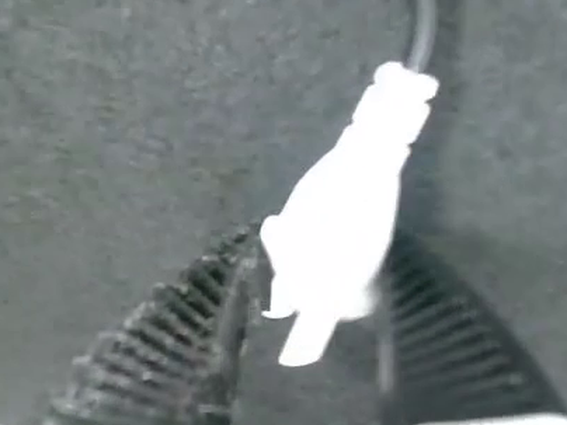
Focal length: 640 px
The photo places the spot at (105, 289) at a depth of 5.2 in.
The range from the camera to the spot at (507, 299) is 4.9 in.
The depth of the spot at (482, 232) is 4.6 in.
